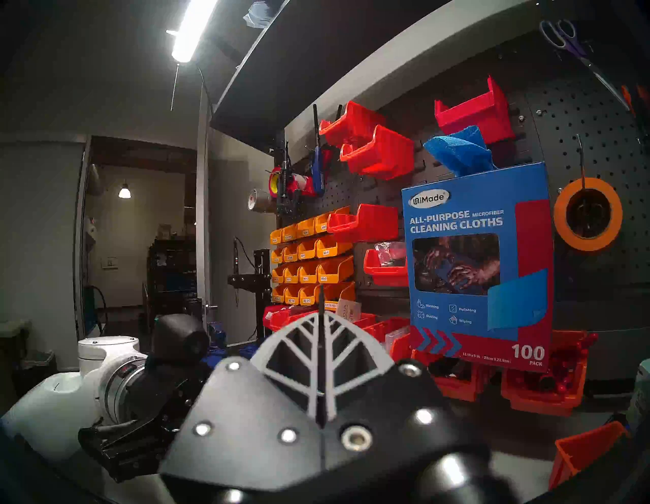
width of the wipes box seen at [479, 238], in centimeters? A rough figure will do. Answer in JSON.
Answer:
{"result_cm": 17}
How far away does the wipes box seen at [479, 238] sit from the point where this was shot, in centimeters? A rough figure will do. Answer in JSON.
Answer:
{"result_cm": 28}
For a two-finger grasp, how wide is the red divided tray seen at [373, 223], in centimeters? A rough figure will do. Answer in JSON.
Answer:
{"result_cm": 8}
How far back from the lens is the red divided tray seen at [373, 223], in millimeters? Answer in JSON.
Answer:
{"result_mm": 546}
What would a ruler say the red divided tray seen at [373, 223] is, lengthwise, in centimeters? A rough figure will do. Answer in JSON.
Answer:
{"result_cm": 17}
